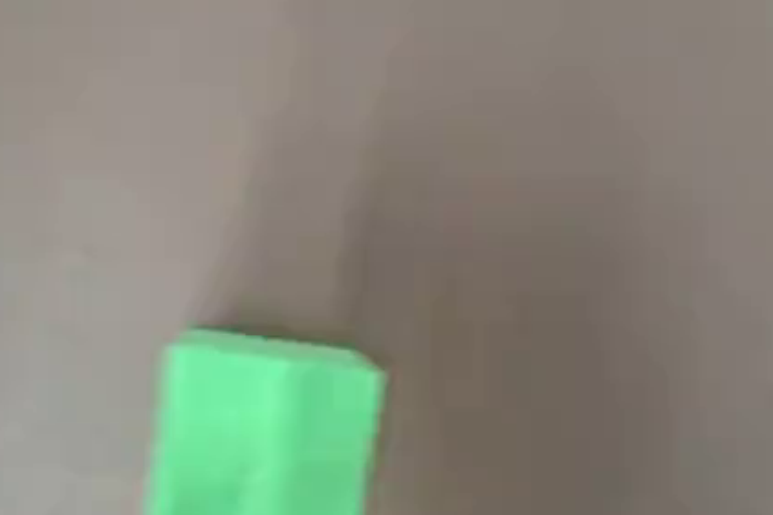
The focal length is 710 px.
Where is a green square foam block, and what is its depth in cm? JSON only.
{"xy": [268, 422], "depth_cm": 20.0}
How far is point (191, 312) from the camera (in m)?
0.25
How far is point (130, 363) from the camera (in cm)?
25.1
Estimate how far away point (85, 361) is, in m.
0.25
